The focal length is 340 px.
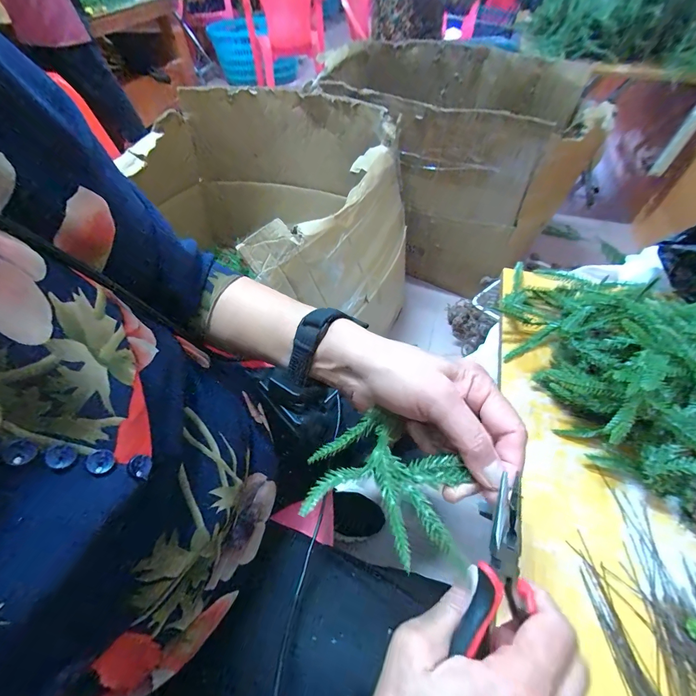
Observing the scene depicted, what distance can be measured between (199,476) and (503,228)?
3.029ft

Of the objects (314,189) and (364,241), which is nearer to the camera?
(364,241)

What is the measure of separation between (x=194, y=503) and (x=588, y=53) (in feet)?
5.023

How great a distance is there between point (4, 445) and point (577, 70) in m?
1.408

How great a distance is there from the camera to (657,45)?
91.0 cm

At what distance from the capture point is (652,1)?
78.2 cm

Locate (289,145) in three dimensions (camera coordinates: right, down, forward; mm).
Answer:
(-187, -646, 1067)

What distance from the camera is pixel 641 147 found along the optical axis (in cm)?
143.6

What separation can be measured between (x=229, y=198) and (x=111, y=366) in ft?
3.681

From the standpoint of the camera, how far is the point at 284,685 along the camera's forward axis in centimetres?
27.0

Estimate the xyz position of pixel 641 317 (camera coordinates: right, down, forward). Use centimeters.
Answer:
(25.4, -2.7, 29.0)

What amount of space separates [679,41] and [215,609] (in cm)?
152.2

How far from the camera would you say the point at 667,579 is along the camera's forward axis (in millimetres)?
250

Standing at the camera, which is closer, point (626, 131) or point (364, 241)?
point (364, 241)

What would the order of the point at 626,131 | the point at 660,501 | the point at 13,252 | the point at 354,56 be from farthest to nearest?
1. the point at 626,131
2. the point at 354,56
3. the point at 660,501
4. the point at 13,252

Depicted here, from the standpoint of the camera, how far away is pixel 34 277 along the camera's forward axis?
15.8 centimetres

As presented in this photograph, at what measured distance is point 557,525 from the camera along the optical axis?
276 millimetres

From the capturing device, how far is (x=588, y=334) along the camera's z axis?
0.311 m

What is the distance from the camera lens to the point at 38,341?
0.506 feet

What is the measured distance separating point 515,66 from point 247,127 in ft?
2.708

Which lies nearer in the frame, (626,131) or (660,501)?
(660,501)

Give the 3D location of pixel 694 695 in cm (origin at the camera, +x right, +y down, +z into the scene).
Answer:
(22.2, 22.2, 21.5)

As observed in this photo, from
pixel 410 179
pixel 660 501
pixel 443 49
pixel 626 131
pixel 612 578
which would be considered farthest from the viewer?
pixel 626 131
